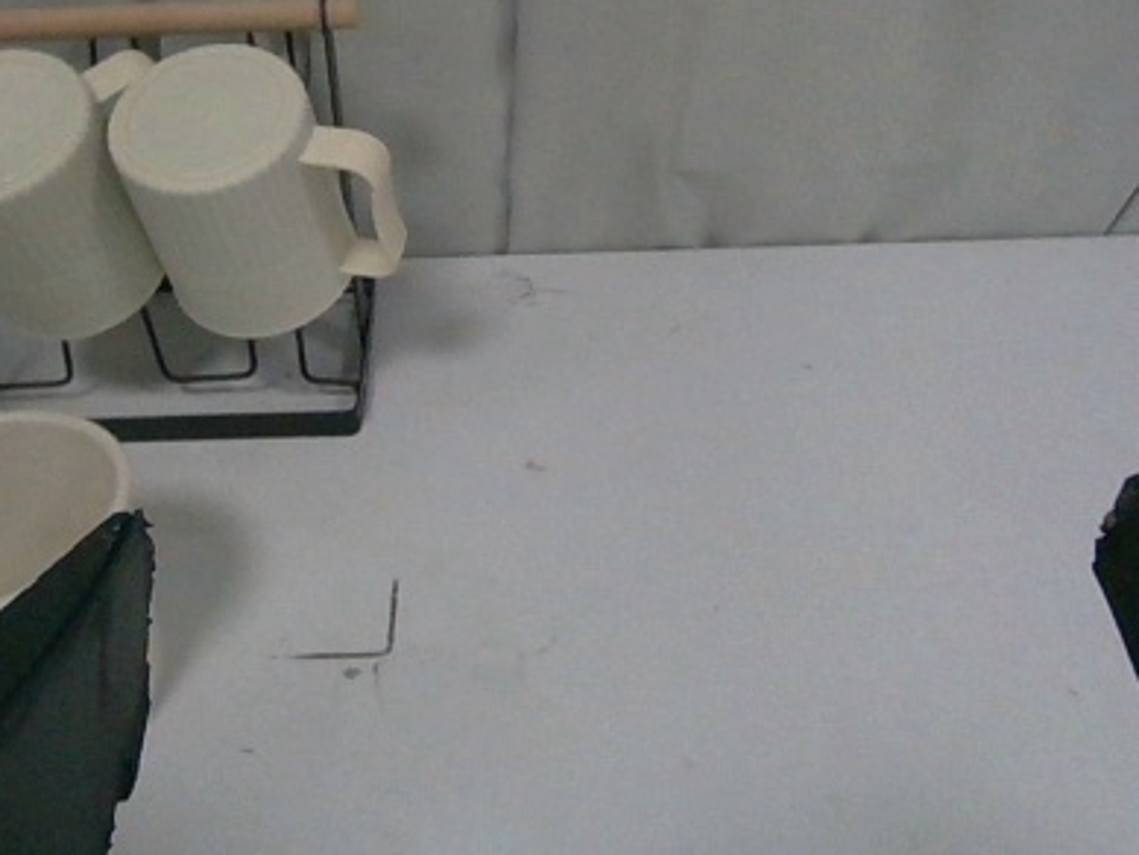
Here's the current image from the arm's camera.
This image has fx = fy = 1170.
Question: Can you estimate how wide the cup @ (226, 162) actually is?
[A] 15.4 centimetres
[B] 8.6 centimetres
[C] 48.8 centimetres
[D] 27.4 centimetres
Answer: B

Question: Tell me the distance from the camera to the cup @ (226, 162).
[A] 41.4 centimetres
[B] 67.6 centimetres
[C] 110.4 centimetres
[D] 180.3 centimetres
Answer: A

